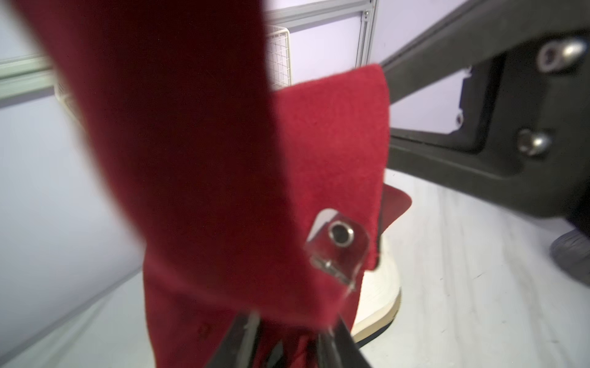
Tell me the distance from the viewpoint to the spot at 486,316.
374 mm

Give an estimate of the distance between the spot at 522,208 and the spot at 380,309.
367 mm

distance from camera to the spot at 463,122?
85 mm

